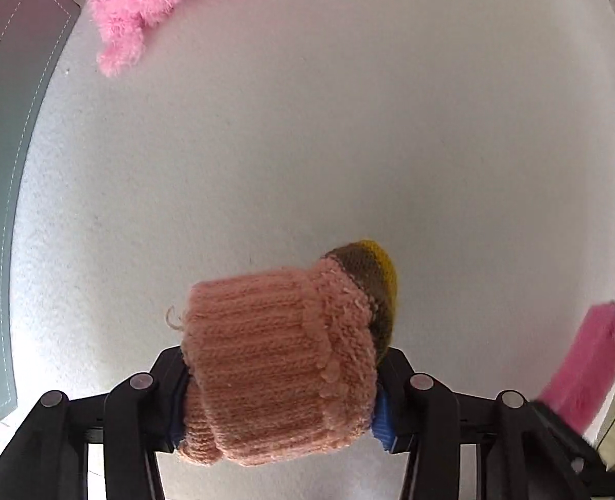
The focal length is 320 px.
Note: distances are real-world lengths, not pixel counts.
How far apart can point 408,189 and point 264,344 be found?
4.31 inches

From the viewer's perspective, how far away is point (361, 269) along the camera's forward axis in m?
0.096

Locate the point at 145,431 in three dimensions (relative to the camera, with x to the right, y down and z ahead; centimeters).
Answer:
(-3.8, 4.5, 6.1)

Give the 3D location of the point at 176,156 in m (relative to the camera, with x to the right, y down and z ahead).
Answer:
(-0.062, -0.044, 0.137)

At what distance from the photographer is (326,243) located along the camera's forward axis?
0.148m

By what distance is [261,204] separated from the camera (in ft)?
0.468

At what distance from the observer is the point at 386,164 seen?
0.148m

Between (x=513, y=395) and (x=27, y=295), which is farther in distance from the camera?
(x=27, y=295)

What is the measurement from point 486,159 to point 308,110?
104 mm

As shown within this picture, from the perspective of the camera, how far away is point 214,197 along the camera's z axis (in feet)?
0.460

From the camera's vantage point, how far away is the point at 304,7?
0.452 feet

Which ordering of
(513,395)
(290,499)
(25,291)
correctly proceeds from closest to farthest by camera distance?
(513,395) < (25,291) < (290,499)

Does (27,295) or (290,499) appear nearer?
(27,295)

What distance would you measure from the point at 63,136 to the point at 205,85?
87 mm

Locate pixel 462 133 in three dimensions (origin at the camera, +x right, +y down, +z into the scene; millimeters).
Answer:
(87, -63, 153)

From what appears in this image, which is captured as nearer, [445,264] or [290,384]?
[290,384]

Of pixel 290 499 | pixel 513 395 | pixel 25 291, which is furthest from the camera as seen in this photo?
pixel 290 499

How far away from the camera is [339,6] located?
0.140 metres

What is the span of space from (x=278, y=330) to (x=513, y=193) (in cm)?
16.2

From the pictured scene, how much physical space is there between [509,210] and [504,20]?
14.5 centimetres

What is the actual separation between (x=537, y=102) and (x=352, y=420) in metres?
0.222

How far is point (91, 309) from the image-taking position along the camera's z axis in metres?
0.136

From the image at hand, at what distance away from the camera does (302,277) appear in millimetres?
92
